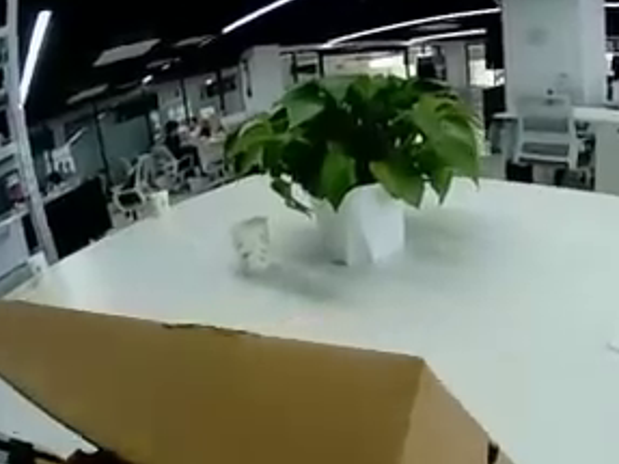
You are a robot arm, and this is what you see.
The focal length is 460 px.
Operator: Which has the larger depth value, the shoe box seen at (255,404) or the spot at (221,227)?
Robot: the spot at (221,227)
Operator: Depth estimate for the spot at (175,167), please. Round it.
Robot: Around 239 inches.
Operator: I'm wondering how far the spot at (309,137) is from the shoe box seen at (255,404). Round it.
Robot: About 23 inches.
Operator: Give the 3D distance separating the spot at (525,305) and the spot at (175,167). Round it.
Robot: My estimate is 238 inches.
